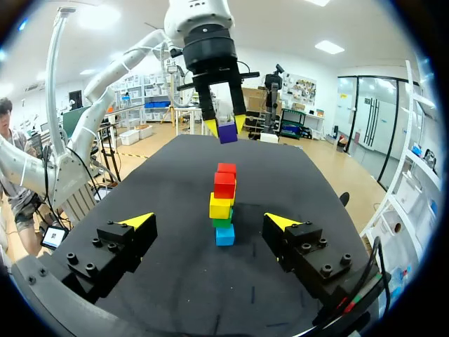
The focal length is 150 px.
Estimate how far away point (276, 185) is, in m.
0.407
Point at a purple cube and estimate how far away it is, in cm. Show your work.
Position in the image: (226, 130)
Opposite edges: (226, 123), (229, 142)
Apparent size = sqrt((229 - 226)**2 + (142 - 123)**2) = 19 px
Physical size ~ 3.2 cm
Distance from the camera = focal length * physical size / apparent size = 150 * 3.2 / 19 = 25.3 cm
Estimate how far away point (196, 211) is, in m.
0.311
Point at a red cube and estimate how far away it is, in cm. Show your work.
Position in the image: (225, 180)
Opposite edges: (223, 198), (225, 172)
Apparent size = sqrt((225 - 223)**2 + (198 - 172)**2) = 26 px
Physical size ~ 3.9 cm
Distance from the camera = focal length * physical size / apparent size = 150 * 3.9 / 26 = 22.5 cm
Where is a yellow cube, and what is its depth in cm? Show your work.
Position in the image: (219, 206)
Opposite edges: (210, 205), (230, 207)
Apparent size = sqrt((230 - 210)**2 + (207 - 205)**2) = 20 px
Physical size ~ 3.0 cm
Distance from the camera = focal length * physical size / apparent size = 150 * 3.0 / 20 = 22.5 cm
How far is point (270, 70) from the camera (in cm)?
368.5
